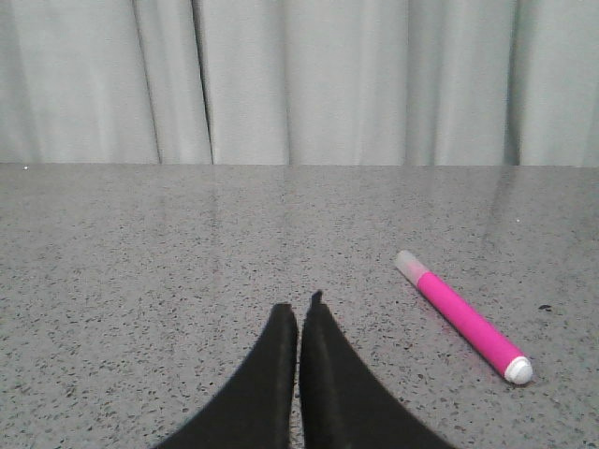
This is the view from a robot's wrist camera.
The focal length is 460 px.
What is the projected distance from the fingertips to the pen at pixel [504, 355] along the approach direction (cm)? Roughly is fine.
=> 10cm
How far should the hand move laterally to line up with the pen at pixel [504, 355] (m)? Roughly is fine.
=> 0.11m right
